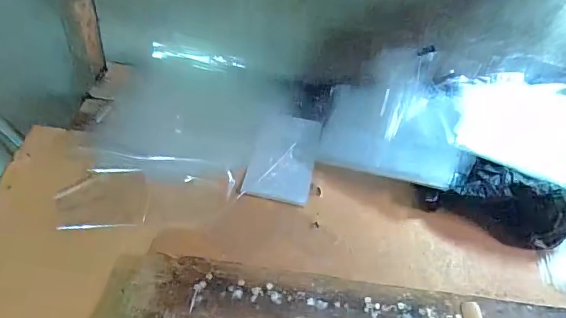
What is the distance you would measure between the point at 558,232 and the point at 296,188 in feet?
1.34

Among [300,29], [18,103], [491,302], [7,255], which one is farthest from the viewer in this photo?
[18,103]

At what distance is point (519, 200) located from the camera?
0.58m

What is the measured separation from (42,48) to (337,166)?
857 mm

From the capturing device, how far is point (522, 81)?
2.380 feet

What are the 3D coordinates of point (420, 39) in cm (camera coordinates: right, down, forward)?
(24.0, -20.9, 68.6)

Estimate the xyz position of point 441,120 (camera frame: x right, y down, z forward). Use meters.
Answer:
(0.275, -0.067, 0.683)

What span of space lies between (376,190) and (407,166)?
0.217ft

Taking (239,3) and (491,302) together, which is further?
(239,3)

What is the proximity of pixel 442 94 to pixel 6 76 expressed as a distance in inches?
42.24

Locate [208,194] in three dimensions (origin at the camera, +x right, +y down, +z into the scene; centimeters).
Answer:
(-12.1, 5.8, 63.9)

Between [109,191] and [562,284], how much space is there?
71.3 centimetres

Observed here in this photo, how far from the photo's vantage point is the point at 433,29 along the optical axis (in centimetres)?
67.0

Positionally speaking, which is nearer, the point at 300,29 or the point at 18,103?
the point at 300,29

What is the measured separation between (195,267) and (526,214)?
0.49m

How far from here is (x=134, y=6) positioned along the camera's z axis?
2.506 ft

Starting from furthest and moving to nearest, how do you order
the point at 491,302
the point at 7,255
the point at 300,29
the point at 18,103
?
the point at 18,103 → the point at 300,29 → the point at 7,255 → the point at 491,302

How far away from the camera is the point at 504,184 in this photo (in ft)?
1.95

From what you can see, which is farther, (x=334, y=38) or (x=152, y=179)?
(x=334, y=38)

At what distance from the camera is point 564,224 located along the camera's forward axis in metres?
0.60

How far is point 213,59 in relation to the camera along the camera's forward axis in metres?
0.82

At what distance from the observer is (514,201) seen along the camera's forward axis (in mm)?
577

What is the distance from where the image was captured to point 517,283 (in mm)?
603
